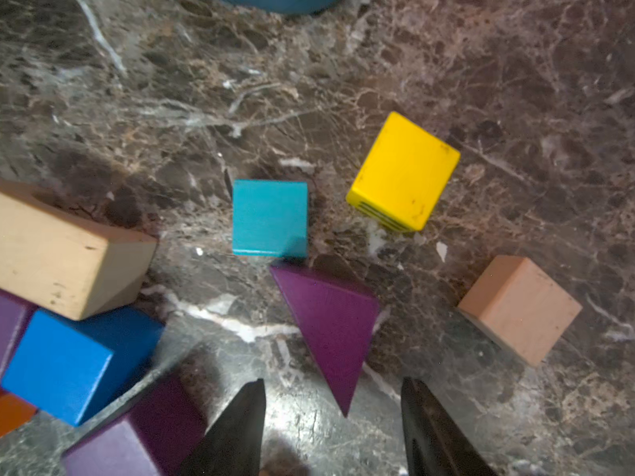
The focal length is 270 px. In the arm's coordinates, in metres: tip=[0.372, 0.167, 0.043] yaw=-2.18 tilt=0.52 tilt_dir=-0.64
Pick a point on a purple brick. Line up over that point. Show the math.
Purple brick: pixel (145, 442)
Where the gripper would land: (330, 397)
Gap right in the image ≈ -0.065 m
Gap up in the image ≈ -0.014 m
Image right, in the arm's axes = (cos(yaw), sin(yaw)) = (cos(-2.18), sin(-2.18)) = (-0.572, -0.820)
Image up, in the arm's axes = (-sin(yaw), cos(yaw)) = (0.820, -0.572)
Move = gap right × image right + gap up × image up = -0.065 × (-0.572, -0.820) + (-0.014) × (0.820, -0.572) = (0.026, 0.061) m
New position = tip + move = (0.372, 0.167) + (0.026, 0.061) = (0.398, 0.228) m
Length of the move = √(0.026² + 0.061²) = 0.066 m
Lined up before moving (within 0.02 m)? 0.066 ≥ 0.02, so no
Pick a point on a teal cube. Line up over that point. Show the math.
Teal cube: pixel (270, 205)
Where the gripper would land: (330, 397)
Gap right in the image ≈ -0.024 m
Gap up in the image ≈ 0.066 m
Image right, in the arm's axes = (cos(yaw), sin(yaw)) = (cos(-2.18), sin(-2.18)) = (-0.572, -0.820)
Image up, in the arm's axes = (-sin(yaw), cos(yaw)) = (0.820, -0.572)
Move = gap right × image right + gap up × image up = -0.024 × (-0.572, -0.820) + 0.066 × (0.820, -0.572) = (0.068, -0.018) m
New position = tip + move = (0.372, 0.167) + (0.068, -0.018) = (0.440, 0.149) m
Length of the move = √(0.068² + (-0.018)²) = 0.070 m
Lined up before moving (within 0.02 m)? 0.070 ≥ 0.02, so no
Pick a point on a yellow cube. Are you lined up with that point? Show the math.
Yellow cube: pixel (410, 162)
Where the gripper would land: (330, 397)
Gap right in the image ≈ 0.027 m
Gap up in the image ≈ 0.078 m
Image right, in the arm's axes = (cos(yaw), sin(yaw)) = (cos(-2.18), sin(-2.18)) = (-0.572, -0.820)
Image up, in the arm's axes = (-sin(yaw), cos(yaw)) = (0.820, -0.572)
Move = gap right × image right + gap up × image up = 0.027 × (-0.572, -0.820) + 0.078 × (0.820, -0.572) = (0.049, -0.067) m
New position = tip + move = (0.372, 0.167) + (0.049, -0.067) = (0.421, 0.100) m
Length of the move = √(0.049² + (-0.067)²) = 0.083 m
Lined up (within 0.02 m)? 0.083 ≥ 0.02, so no
